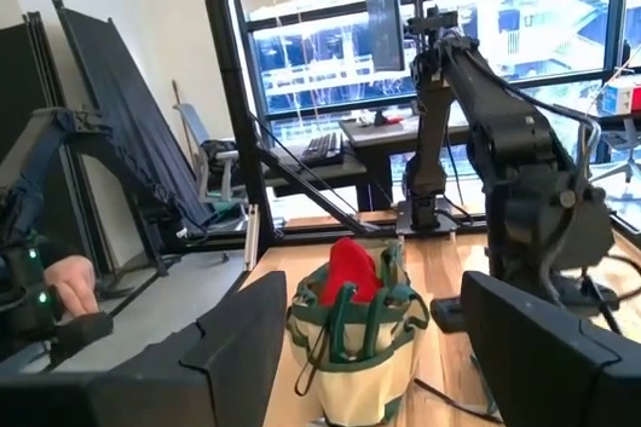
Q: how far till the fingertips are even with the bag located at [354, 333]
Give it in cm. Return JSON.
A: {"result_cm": 20.9}
